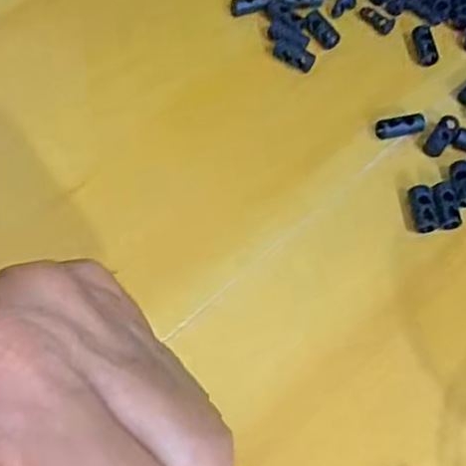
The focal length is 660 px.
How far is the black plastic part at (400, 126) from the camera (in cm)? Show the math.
Opposite edges: (373, 131), (426, 122)
Real span ≈ 2.2 cm
Span in pixels = √((426 − 373)² + (131 − 122)²) = 54 px
Distance = focal length × real span ÷ span in pixels = 660 × 2.2 ÷ 54 = 26.9 cm
